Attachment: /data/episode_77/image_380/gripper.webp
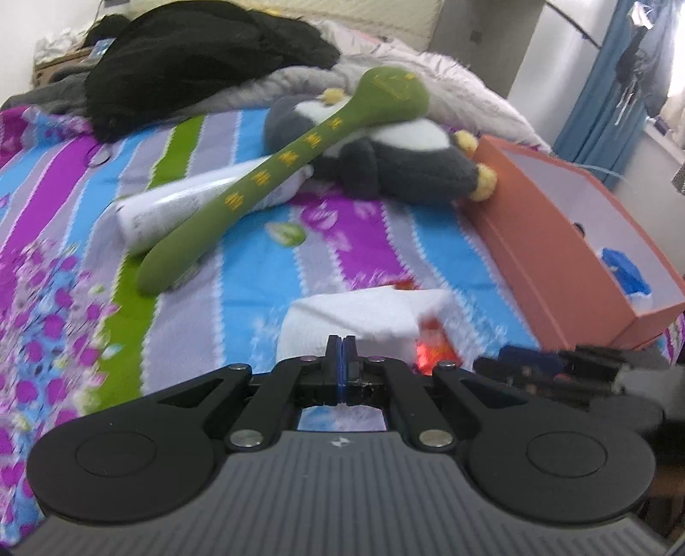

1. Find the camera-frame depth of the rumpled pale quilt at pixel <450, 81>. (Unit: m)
0.918
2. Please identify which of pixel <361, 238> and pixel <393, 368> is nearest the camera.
pixel <393, 368>
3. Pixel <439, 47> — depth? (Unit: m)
1.654
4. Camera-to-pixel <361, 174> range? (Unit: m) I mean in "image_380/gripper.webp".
0.385
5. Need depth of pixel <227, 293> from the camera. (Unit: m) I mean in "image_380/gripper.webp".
0.268
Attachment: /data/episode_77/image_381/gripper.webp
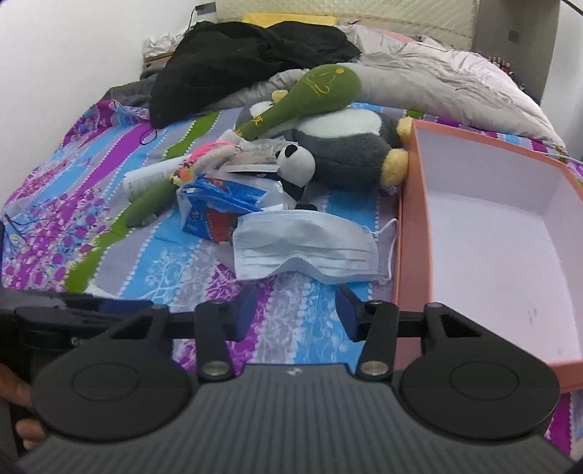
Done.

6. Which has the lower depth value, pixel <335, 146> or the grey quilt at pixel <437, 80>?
pixel <335, 146>
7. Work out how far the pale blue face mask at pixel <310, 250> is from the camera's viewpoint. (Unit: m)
0.288
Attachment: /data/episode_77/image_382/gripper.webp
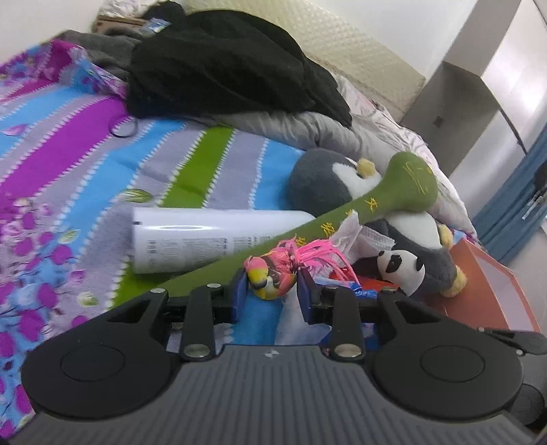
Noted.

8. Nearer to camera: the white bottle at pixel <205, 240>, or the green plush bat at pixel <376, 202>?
white bottle
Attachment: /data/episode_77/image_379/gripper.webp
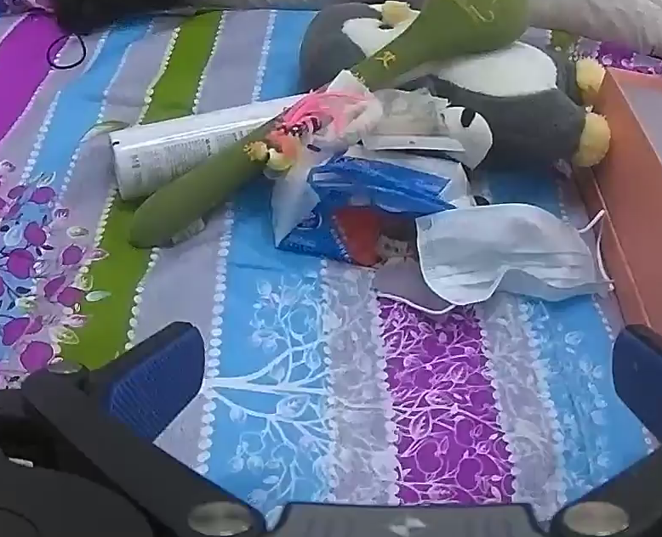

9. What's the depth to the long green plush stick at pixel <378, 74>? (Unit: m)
0.546
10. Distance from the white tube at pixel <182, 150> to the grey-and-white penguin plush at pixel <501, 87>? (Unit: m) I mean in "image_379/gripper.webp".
0.294
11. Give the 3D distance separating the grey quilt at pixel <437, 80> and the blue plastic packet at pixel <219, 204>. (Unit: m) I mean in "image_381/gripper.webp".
0.622
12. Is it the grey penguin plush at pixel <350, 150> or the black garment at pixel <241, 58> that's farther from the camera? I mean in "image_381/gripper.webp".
black garment
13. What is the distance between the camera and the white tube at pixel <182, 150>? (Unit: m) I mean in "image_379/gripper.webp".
0.515
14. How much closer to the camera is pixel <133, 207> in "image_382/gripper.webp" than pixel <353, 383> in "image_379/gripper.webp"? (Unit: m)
0.207
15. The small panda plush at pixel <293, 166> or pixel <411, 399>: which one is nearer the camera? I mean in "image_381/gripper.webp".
pixel <411, 399>
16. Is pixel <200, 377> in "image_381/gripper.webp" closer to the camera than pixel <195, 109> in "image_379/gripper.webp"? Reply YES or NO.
YES.
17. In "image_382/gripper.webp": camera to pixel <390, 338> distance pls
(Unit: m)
0.069
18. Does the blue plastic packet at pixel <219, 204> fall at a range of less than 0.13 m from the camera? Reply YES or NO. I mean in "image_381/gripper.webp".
NO.
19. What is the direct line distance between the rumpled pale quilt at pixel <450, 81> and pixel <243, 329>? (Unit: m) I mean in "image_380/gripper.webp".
1.061
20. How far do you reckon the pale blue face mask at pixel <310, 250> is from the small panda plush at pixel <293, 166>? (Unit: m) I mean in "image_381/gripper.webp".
0.112
